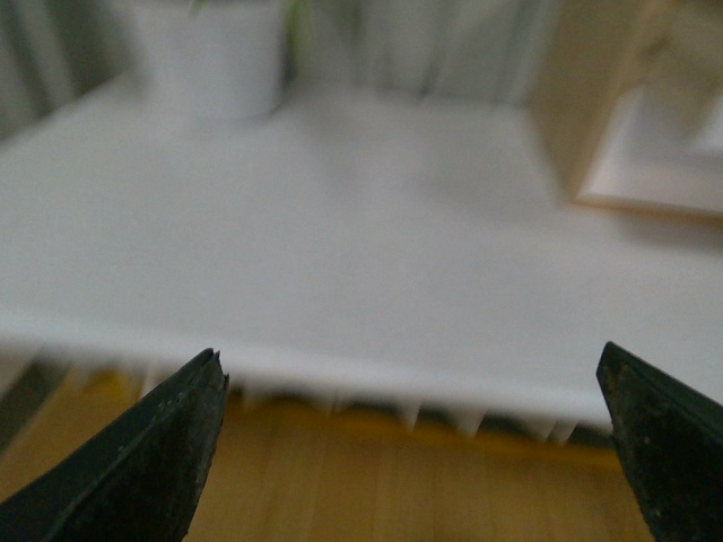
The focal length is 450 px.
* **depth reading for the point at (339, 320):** 30 cm
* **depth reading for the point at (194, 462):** 9 cm
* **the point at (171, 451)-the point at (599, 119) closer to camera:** the point at (171, 451)
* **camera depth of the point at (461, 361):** 28 cm
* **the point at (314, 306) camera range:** 30 cm
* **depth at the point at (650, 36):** 33 cm
